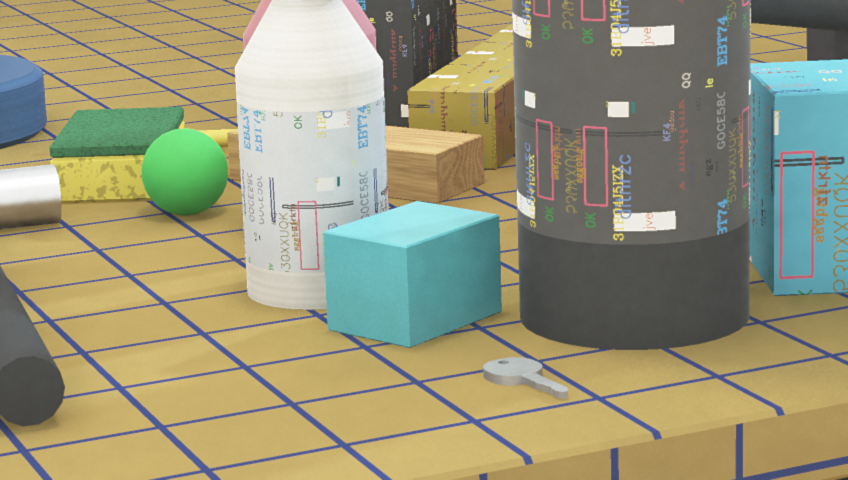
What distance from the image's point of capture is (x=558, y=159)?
0.835m

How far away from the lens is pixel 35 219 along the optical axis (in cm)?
104.4

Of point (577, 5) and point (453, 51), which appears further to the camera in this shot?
point (453, 51)

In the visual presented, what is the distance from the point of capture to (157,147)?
1046mm

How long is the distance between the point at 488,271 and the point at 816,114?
0.140 meters

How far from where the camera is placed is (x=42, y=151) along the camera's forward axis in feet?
3.953

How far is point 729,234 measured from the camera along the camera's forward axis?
846mm

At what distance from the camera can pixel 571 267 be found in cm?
84.3

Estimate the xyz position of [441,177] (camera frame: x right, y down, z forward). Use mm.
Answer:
(8, -29, 1066)

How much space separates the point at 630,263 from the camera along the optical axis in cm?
83.4

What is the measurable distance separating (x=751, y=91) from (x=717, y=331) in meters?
0.126

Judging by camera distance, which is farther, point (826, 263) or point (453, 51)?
point (453, 51)

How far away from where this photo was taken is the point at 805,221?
0.895 meters

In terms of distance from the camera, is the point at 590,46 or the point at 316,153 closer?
the point at 590,46

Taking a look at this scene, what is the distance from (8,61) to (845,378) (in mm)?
616

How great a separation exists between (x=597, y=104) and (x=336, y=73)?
0.116 m

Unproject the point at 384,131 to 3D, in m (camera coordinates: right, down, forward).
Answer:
(-0.016, -0.043, 0.914)

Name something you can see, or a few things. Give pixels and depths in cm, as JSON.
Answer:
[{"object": "ball", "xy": [184, 171], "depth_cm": 103.9}, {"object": "key", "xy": [522, 375], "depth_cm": 80.8}]
